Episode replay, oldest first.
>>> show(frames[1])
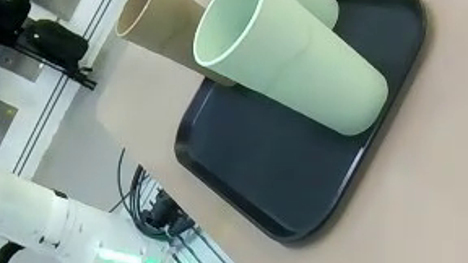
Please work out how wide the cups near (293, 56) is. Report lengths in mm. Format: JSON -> {"result_mm": 76}
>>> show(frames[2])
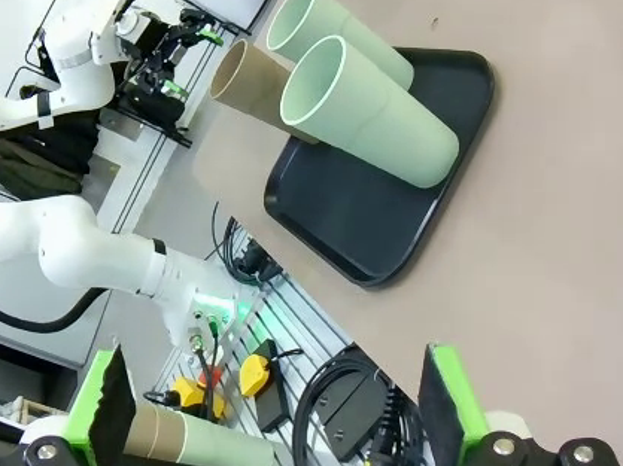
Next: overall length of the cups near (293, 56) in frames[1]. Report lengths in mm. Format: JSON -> {"result_mm": 173}
